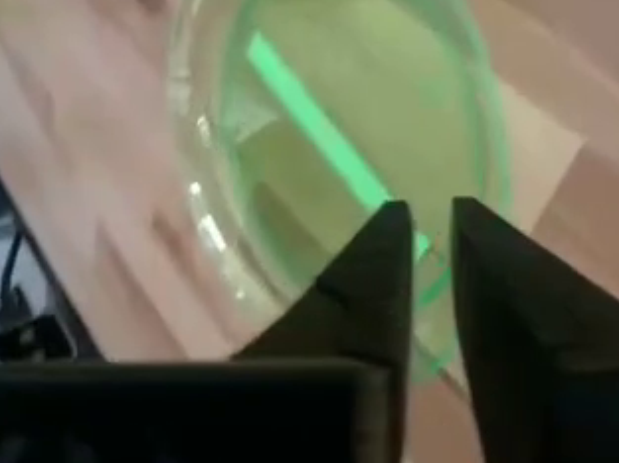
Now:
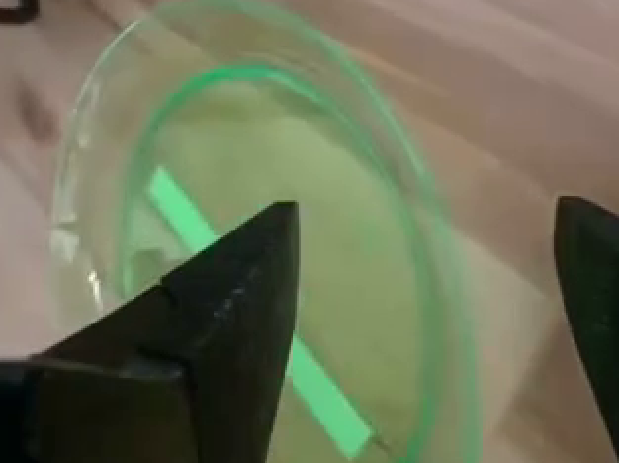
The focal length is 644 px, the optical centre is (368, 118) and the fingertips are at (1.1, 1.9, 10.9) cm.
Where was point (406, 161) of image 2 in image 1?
[461, 26]
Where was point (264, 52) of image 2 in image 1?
out of view
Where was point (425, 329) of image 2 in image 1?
[474, 163]
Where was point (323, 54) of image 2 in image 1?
out of view
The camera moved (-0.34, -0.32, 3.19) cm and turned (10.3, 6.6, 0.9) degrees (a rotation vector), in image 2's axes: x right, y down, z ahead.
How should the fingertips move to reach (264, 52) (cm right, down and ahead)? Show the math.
Match in image 1: out of view, so can't triangulate
Estimated depth ≈ 16.9 cm
Right of the camera = (x - centre x) · depth / focal length = (264 - 368) · 16.9 / 644 = -2.7 cm
Down from the camera = (y - centre y) · depth / focal length = (52 - 118) · 16.9 / 644 = -1.7 cm
Offset = (right, down, depth) - fingertips = (-2.7, -1.7, 16.9) - (1.1, 1.9, 10.9) = (-3.8, -3.6, 6.0) cm
Would closing now pinch that exact spot? no
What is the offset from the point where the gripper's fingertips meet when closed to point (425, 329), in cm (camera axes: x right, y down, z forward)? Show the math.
Match in image 1: (474, 163)
Lens distortion: small
Corrected for the turn = (474, 163) rotated by (-10.3, -6.6, -0.9) degrees = (402, 280)
Parallax in y = 280 - 329 = -49 px
Pixels from centre = 280 - 118 = 162 px
Depth = (focal length · move down - pixels from centre · move ahead) / parallax = (644 · (-0.32) - 162 · 3.19) / (-49) = (-206.08 - 516.78) / (-49) = -722.86 / (-49) = 14.8 cm
Right of the camera = (x - centre x) · depth / focal length = (425 - 368) · 14.8 / 644 = 1.3 cm
Down from the camera = (y - centre y) · depth / focal length = (329 - 118) · 14.8 / 644 = 4.8 cm
Offset = (right, down, depth) - fingertips = (1.3, 4.8, 14.8) - (1.1, 1.9, 10.9) = (0.2, 2.9, 3.9) cm
Would closing now pinch that exact spot? no
